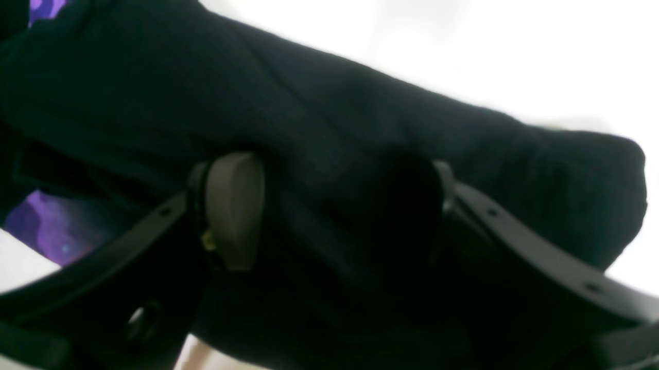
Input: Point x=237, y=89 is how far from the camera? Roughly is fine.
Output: 0.11m.
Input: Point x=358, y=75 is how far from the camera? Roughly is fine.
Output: 0.12m.
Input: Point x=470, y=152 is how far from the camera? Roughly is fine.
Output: 0.11m.
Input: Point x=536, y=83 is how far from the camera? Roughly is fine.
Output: 0.13m.
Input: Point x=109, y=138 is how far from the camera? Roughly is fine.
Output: 0.12m.
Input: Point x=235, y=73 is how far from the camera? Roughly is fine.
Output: 0.11m.
